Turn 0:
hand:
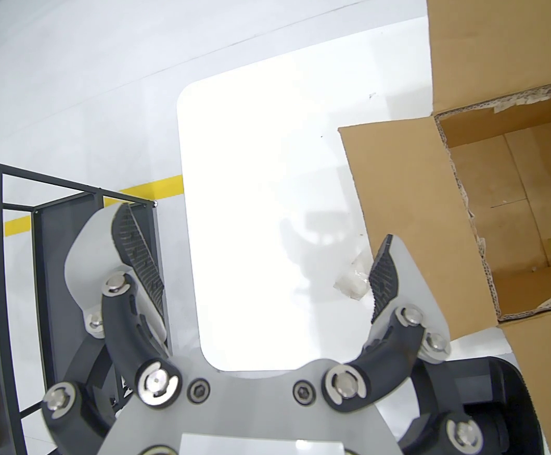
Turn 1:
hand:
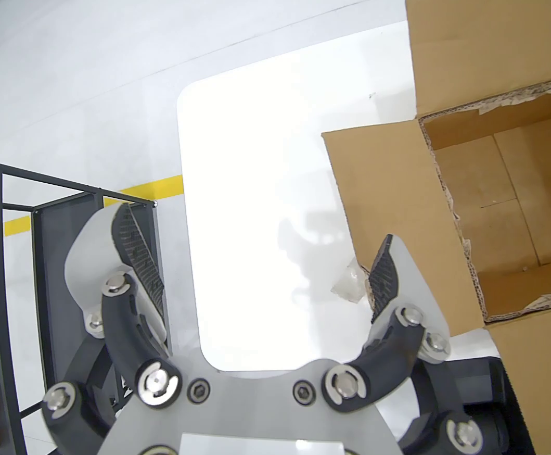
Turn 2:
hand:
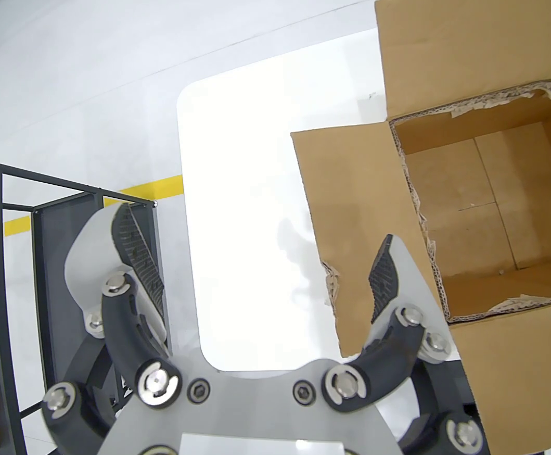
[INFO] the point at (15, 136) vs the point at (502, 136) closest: the point at (502, 136)
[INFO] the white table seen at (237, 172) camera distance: 48.3 centimetres
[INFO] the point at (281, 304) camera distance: 45.4 centimetres
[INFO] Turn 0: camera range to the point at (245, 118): 48.7 centimetres
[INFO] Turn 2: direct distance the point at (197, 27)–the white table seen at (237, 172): 126.9 centimetres
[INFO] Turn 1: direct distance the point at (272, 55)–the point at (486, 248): 119.3 centimetres
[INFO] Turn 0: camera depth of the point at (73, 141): 129.6 centimetres
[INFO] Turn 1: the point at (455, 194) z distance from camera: 42.2 centimetres
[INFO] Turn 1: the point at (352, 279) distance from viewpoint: 43.0 centimetres
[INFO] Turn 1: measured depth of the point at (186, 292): 112.1 centimetres
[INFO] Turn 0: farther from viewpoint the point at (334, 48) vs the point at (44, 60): the point at (44, 60)
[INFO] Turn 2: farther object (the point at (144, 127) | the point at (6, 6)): the point at (6, 6)
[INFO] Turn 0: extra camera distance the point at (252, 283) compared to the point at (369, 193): 21.4 centimetres
